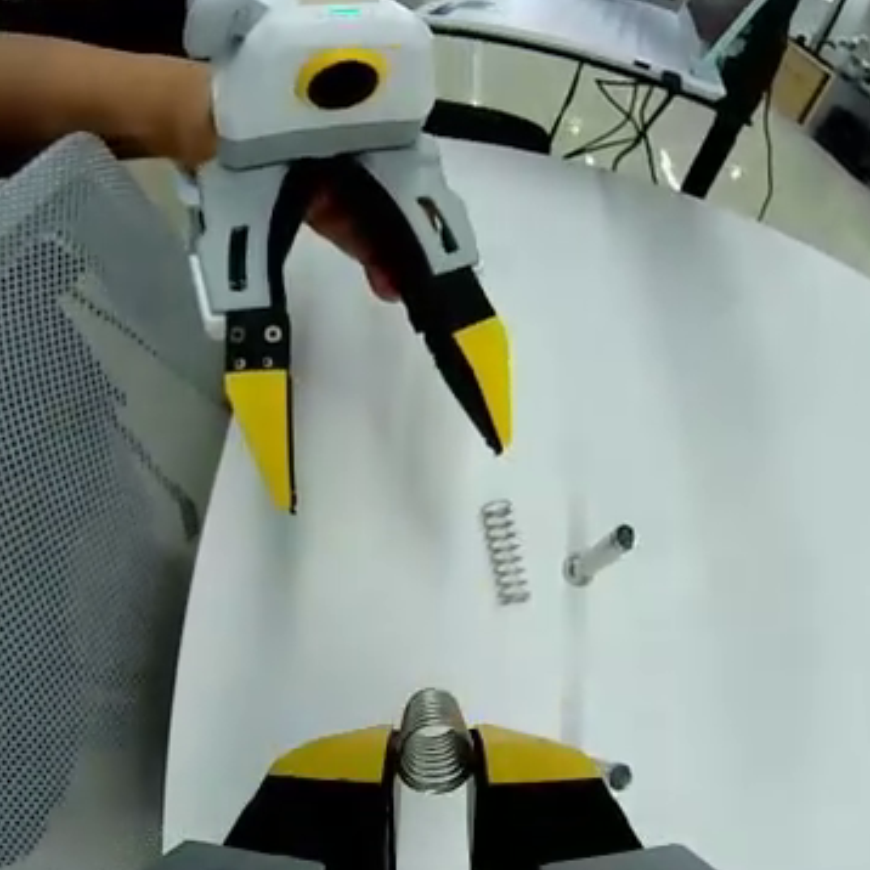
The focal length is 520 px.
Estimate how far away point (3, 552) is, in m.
0.162
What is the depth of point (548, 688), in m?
0.233
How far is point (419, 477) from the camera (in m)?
0.272
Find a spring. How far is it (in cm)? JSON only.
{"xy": [501, 538], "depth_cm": 26.0}
